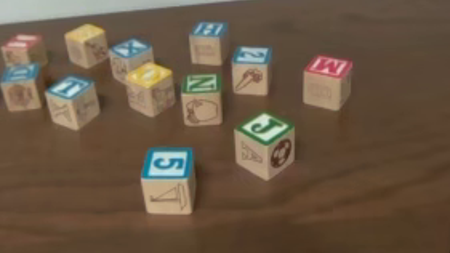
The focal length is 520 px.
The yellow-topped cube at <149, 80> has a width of 3.7 cm.
